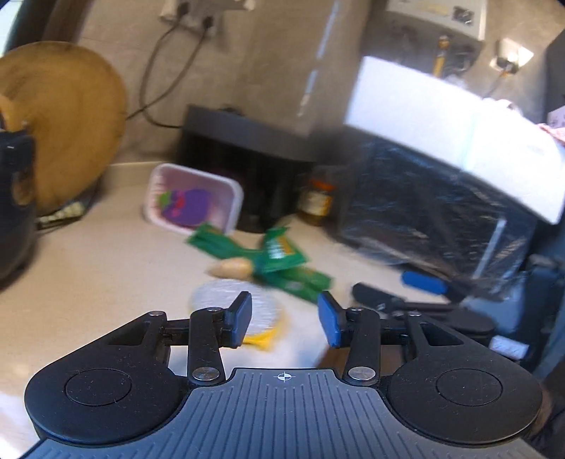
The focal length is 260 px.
Q1. does the spot at (111, 127) exceed 61 cm in distance from the camera
A1. no

Q2. Could you figure out which of the spot at (164, 39) and the spot at (479, 142) is farther away?
A2. spot at (164, 39)

Q3. What is the true 3D distance from the spot at (470, 172) to the spot at (479, 142)? Answer in centimetres. Just the number.
A3. 6.8

